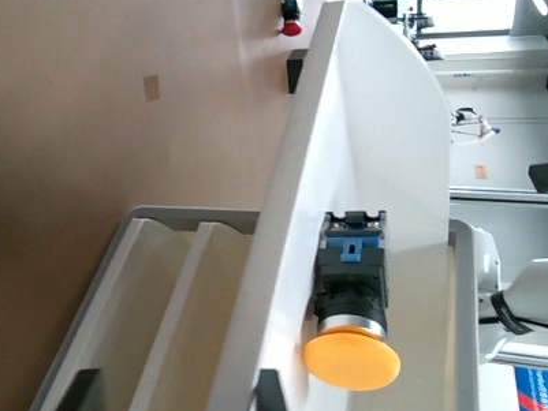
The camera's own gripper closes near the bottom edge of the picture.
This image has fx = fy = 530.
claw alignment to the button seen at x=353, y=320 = 7 cm right / 0 cm up
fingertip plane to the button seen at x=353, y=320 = 7 cm
